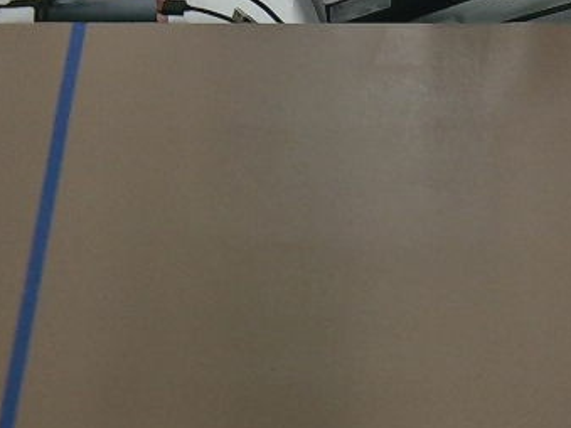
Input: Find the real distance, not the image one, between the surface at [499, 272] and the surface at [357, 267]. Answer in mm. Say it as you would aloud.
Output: Eighty-eight millimetres.
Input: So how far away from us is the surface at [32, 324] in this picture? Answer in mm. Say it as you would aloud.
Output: Four hundred ninety-nine millimetres.
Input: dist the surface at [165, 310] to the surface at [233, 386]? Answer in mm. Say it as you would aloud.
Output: Sixty-three millimetres.
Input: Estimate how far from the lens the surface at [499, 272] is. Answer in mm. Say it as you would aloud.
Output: Four hundred seventy millimetres.
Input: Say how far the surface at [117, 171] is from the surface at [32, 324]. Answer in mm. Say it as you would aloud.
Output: One hundred eight millimetres.
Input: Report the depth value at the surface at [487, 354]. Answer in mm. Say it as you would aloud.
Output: Four hundred fifty-nine millimetres.
